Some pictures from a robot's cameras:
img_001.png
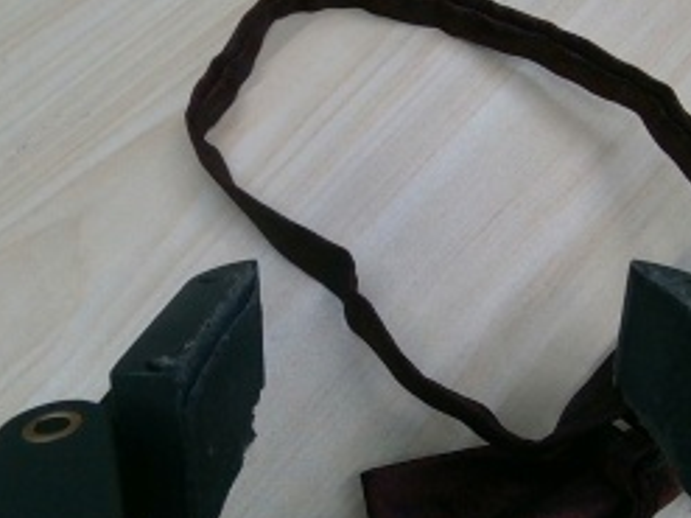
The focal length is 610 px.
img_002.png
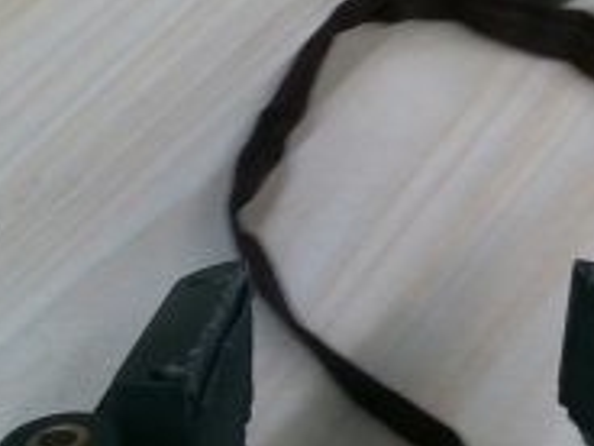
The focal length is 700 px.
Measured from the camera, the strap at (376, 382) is 13.6 cm away.
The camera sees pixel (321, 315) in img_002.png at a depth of 14.1 cm.
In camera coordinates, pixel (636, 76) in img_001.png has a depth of 16.4 cm.
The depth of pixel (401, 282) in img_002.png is 14.3 cm.
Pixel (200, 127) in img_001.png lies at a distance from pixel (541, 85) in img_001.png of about 10.1 cm.
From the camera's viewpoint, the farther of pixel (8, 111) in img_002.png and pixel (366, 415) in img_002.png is pixel (8, 111) in img_002.png.
